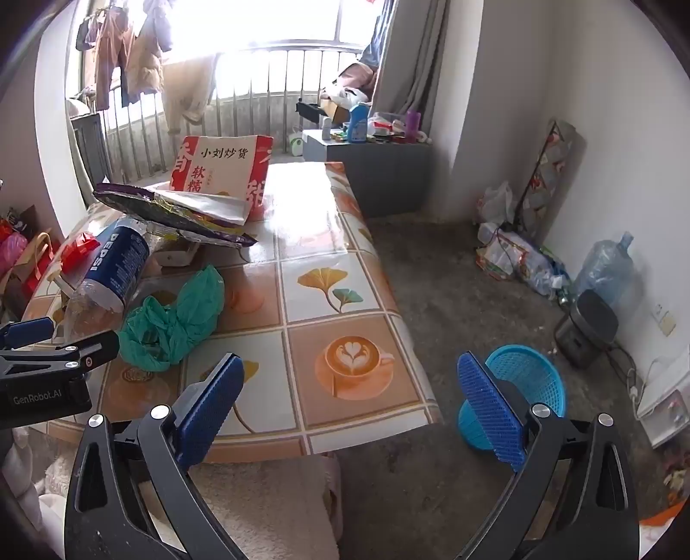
The spot at (534, 135) sits 1110 mm from the camera.
Of the spot at (574, 315) and the spot at (460, 248), the camera is farther from the spot at (460, 248).
Of the two, the spot at (473, 88) and the spot at (437, 116), the farther is the spot at (437, 116).
